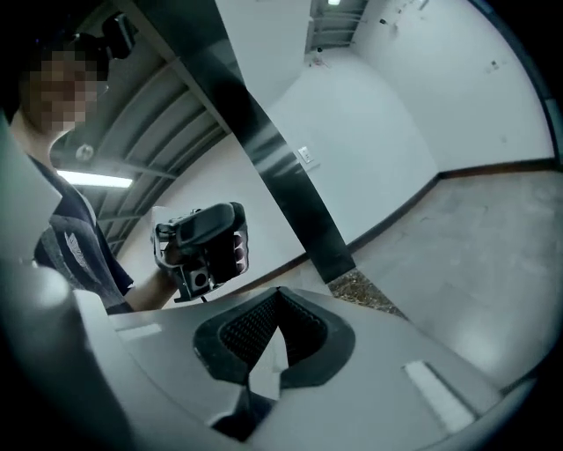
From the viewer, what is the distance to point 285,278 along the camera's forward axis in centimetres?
220.4

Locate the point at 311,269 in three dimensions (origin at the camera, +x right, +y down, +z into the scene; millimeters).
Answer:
(490, 751, 2018)

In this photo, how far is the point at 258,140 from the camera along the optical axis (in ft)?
4.358

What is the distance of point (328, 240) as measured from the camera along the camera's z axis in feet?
4.705

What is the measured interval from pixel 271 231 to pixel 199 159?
6.412 feet

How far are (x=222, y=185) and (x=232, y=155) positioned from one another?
1.857 ft

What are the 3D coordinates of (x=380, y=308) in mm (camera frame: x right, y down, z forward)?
(801, 693, 815)

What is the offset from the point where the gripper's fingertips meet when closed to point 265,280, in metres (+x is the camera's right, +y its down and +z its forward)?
(-0.290, 1.044, 2.291)

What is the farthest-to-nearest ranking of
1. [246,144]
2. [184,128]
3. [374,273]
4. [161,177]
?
[161,177], [184,128], [246,144], [374,273]

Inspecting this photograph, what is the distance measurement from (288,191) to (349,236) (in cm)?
110.2

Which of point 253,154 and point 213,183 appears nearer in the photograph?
point 253,154

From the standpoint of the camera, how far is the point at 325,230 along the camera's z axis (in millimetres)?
1422

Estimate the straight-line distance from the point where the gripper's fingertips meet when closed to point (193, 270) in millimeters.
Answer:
114

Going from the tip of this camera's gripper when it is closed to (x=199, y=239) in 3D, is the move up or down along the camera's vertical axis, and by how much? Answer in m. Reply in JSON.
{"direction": "up", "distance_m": 0.036}

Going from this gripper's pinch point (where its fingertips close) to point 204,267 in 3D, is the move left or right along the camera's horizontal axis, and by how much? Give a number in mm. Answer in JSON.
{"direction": "left", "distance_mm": 94}

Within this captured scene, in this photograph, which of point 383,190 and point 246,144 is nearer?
point 246,144

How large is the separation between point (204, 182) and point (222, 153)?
24.56 inches

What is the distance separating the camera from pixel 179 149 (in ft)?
6.177

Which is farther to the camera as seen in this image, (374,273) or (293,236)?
(293,236)

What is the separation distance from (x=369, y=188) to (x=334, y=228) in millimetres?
894

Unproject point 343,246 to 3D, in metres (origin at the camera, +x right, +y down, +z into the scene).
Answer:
(0.721, 0.272, 1.441)

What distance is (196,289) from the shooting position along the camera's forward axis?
0.148 meters

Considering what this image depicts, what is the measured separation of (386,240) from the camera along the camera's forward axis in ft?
4.893

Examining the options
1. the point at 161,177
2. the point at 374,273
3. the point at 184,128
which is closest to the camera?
the point at 374,273

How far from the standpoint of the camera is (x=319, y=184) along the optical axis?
1.674 metres

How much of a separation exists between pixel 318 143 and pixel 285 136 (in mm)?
456

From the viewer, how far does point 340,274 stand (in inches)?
58.63
